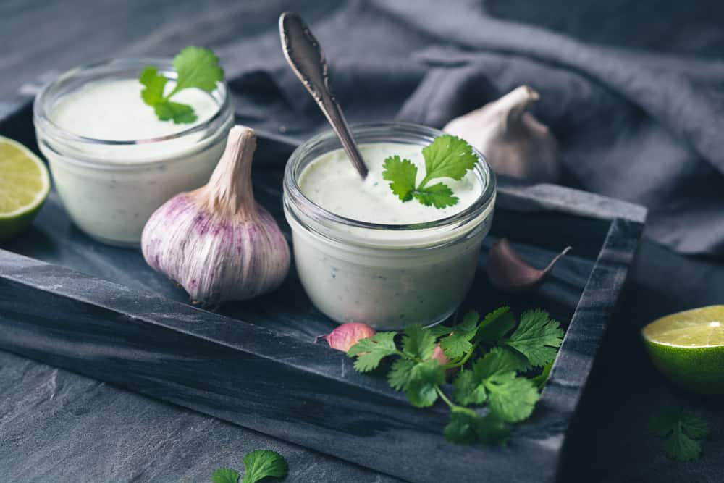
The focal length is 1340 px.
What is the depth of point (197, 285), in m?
0.54
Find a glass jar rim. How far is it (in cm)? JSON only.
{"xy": [371, 226], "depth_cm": 50.5}
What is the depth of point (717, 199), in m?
0.66
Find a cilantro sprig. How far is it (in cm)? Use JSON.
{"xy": [476, 366], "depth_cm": 47.8}
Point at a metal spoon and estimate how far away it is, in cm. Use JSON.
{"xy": [316, 78], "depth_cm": 56.3}
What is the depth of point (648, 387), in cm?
54.8
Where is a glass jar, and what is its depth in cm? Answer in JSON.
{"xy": [384, 251], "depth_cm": 51.2}
